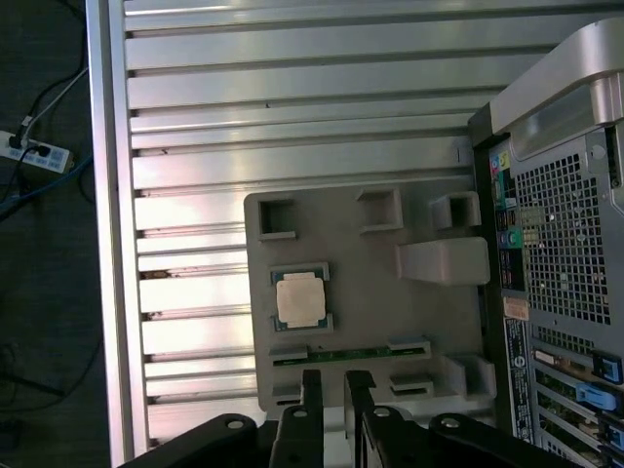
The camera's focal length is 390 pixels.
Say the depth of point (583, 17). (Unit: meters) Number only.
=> 0.392
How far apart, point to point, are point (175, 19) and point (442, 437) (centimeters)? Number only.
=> 42.1
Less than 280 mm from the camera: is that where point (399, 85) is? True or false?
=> False.
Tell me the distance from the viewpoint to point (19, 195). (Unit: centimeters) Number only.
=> 109.3
